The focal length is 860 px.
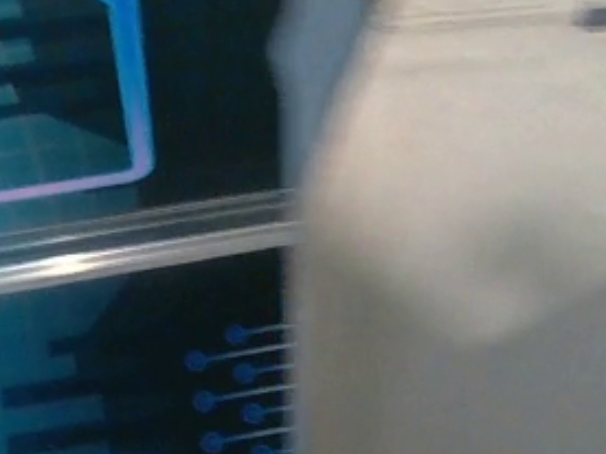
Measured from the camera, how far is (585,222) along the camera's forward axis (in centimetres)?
17.7

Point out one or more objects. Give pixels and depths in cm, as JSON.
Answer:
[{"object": "raised panel", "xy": [602, 268], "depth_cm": 18.4}]

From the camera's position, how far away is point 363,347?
17.9cm

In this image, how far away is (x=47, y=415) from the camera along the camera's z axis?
2.313 feet

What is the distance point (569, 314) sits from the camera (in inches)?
7.43

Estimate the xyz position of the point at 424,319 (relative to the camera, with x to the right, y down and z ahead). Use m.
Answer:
(0.025, 0.019, 0.180)

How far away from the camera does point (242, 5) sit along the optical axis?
1.854ft

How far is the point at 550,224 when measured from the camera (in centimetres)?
17.5

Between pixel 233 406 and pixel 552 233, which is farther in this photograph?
pixel 233 406

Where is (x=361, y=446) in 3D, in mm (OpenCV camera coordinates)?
(13, 50, 195)

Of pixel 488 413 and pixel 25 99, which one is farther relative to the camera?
pixel 25 99

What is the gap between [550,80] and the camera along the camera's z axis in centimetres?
15.7

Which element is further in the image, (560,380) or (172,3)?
(172,3)

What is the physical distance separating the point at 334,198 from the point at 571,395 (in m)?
0.08

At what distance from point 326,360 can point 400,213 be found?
0.115 feet

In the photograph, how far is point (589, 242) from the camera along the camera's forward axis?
180mm

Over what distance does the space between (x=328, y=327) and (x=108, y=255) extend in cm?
60.2

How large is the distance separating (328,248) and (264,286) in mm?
626
